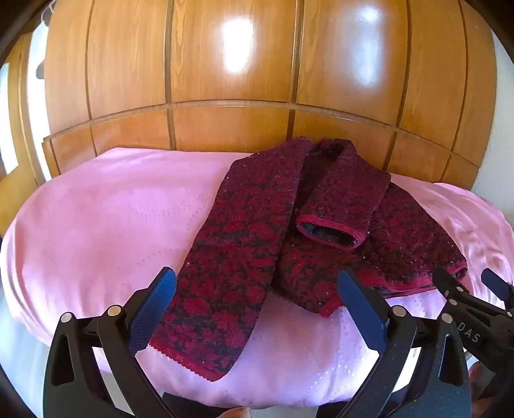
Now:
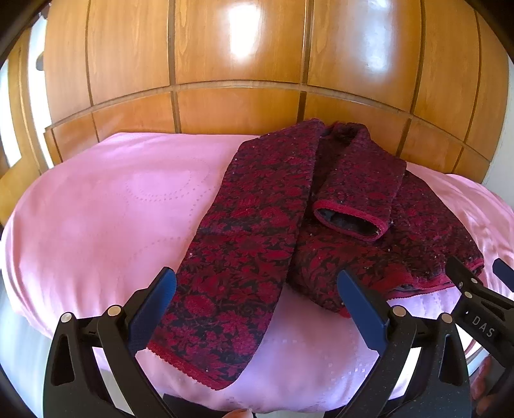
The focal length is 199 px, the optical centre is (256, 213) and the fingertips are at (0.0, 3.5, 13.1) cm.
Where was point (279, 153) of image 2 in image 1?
[268, 172]
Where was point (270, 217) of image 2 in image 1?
[257, 231]
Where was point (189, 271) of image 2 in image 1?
[187, 278]
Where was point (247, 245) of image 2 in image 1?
[237, 255]
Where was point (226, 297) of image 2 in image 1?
[220, 299]
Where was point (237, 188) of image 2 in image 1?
[228, 205]
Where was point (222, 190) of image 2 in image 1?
[215, 207]
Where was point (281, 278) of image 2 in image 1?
[266, 282]
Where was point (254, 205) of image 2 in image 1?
[244, 220]
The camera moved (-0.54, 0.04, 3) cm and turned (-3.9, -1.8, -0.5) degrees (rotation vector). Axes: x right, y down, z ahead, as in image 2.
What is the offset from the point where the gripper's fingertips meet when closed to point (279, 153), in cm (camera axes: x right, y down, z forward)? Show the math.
In image 1: (268, 172)
Lens distortion: small
Without the rotation = (268, 172) rotated by (3.9, 1.8, 0.5) degrees = (275, 158)
Parallax in y = 158 - 153 = 5 px, too small to triangulate
Depth by eye ≈ 30.1 cm
Right of the camera ≈ 3.6 cm
Down from the camera ≈ -9.4 cm
From the fingertips = (right, down, depth) - fingertips = (3.6, -9.4, 30.1) - (0.0, 3.5, 13.1) = (3.6, -12.9, 17.0) cm
Between the fingers? no
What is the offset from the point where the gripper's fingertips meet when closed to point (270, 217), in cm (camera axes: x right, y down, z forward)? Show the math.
In image 1: (257, 231)
Lens distortion: small
Without the rotation = (257, 231) rotated by (3.9, 1.8, 0.5) degrees = (263, 217)
Parallax in x = 263 - 270 = -7 px, too small to triangulate
Depth by eye ≈ 19.9 cm
Right of the camera = (x - centre x) · depth / focal length = (270 - 256) · 19.9 / 199 = 1.4 cm
Down from the camera = (y - centre y) · depth / focal length = (217 - 213) · 19.9 / 199 = 0.4 cm
From the fingertips = (right, down, depth) - fingertips = (1.4, 0.4, 19.9) - (0.0, 3.5, 13.1) = (1.4, -3.1, 6.8) cm
Between the fingers? no
